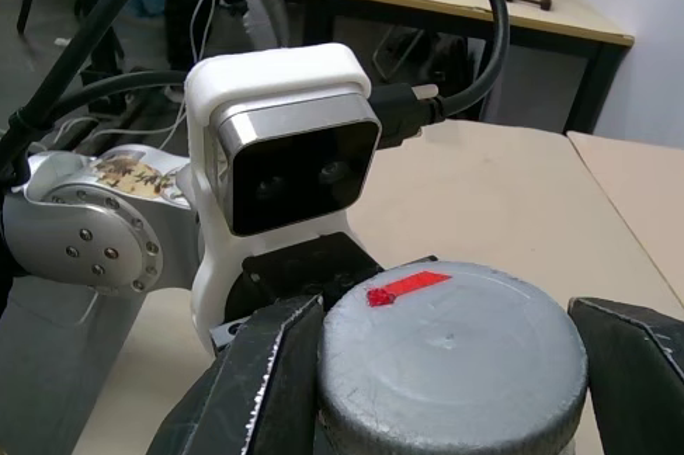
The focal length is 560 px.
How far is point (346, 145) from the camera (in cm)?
15.4
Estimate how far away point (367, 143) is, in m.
0.16
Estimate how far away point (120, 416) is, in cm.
28.5
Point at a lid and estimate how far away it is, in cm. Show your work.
Pixel: (450, 368)
Edge pixels: (320, 375), (586, 375)
Size in pixels = 586 − 320 = 266 px
True size ≈ 4.3 cm
Distance from the camera = focal length × true size / size in pixels = 560 × 4.3 / 266 = 9.1 cm
